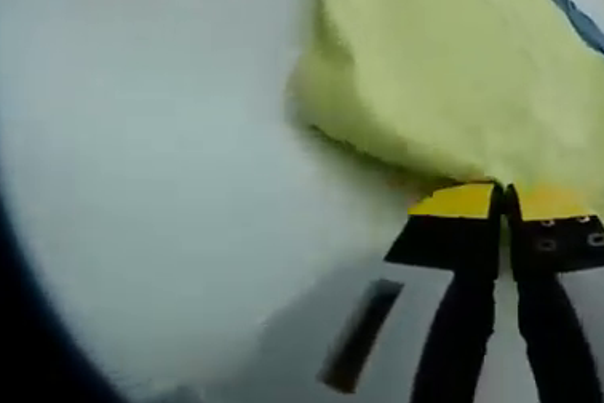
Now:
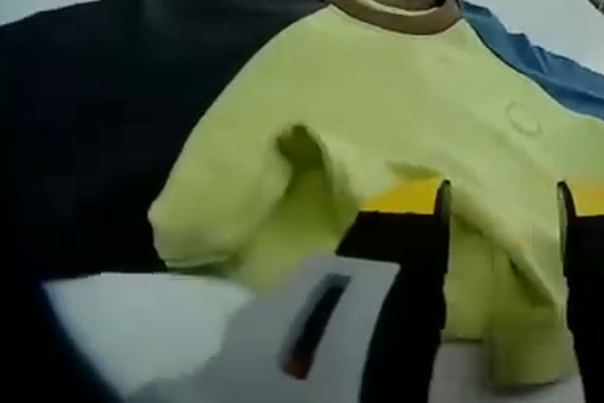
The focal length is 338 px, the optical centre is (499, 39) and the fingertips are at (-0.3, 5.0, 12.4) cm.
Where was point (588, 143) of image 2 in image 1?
[597, 69]
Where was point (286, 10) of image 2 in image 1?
out of view
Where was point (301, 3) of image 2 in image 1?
out of view
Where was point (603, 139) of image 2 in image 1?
out of view
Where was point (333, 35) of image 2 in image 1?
out of view
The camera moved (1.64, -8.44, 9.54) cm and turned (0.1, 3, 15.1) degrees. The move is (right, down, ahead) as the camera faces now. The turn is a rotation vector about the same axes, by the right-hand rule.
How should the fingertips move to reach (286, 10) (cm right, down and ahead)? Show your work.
Same point in image 1: out of view, so can't triangulate
Estimated depth ≈ 17.8 cm
Right of the camera ≈ -13.1 cm
Down from the camera ≈ -1.8 cm
From the fingertips = (right, down, depth) − fingertips = (-13.1, -1.8, 17.8) − (-0.3, 5.0, 12.4) = (-12.8, -6.8, 5.4) cm
Between the fingers? no
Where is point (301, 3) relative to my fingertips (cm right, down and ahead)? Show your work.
Same point in image 1: out of view, so can't triangulate
Estimated depth ≈ 18.9 cm
Right of the camera ≈ -12.7 cm
Down from the camera ≈ -2.3 cm
From the fingertips = (right, down, depth) − fingertips = (-12.7, -2.3, 18.9) − (-0.3, 5.0, 12.4) = (-12.4, -7.3, 6.5) cm
Between the fingers? no
